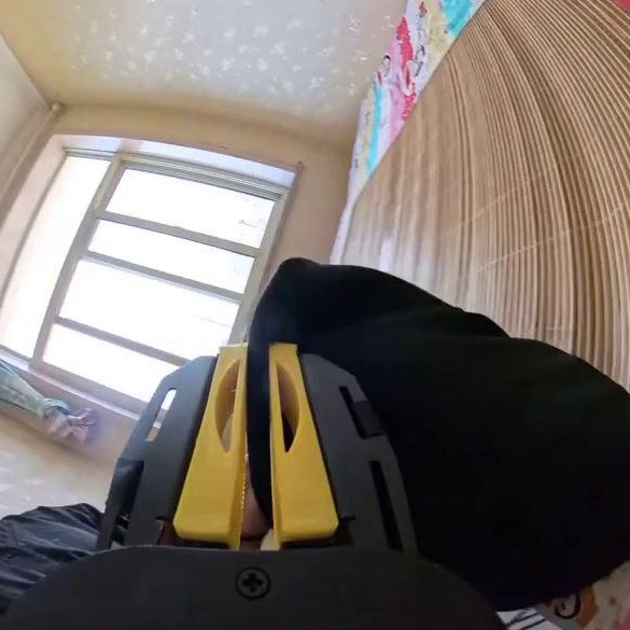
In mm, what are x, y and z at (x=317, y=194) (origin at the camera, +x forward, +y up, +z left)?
(2080, 856, -38)

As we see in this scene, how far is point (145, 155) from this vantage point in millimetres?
2052

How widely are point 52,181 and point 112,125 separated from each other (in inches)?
30.55

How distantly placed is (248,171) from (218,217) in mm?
425

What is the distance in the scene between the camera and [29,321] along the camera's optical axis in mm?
1660

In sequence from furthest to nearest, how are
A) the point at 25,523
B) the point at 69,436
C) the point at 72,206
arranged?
1. the point at 72,206
2. the point at 69,436
3. the point at 25,523

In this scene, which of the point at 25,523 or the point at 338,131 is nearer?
the point at 25,523

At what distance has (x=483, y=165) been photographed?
46.8cm

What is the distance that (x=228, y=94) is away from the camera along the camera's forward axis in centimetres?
182.0

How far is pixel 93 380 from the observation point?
1.659 m

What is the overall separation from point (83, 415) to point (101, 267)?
1.131 metres

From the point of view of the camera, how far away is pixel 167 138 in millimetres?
1934

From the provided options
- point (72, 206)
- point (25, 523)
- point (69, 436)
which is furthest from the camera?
point (72, 206)

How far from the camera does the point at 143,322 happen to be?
1896mm

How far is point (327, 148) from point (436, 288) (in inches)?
79.52

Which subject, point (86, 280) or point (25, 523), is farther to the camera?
point (86, 280)

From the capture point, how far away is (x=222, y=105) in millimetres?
1930

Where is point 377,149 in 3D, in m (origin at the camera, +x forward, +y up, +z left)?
(1.207, 0.710, -0.290)

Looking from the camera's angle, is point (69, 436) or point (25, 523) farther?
point (69, 436)

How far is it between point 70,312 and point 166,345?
857 millimetres

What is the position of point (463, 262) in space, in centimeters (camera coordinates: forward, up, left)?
(47.9, 9.1, -24.9)

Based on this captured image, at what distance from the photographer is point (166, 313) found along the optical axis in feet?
6.370

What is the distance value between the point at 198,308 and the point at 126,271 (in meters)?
0.643
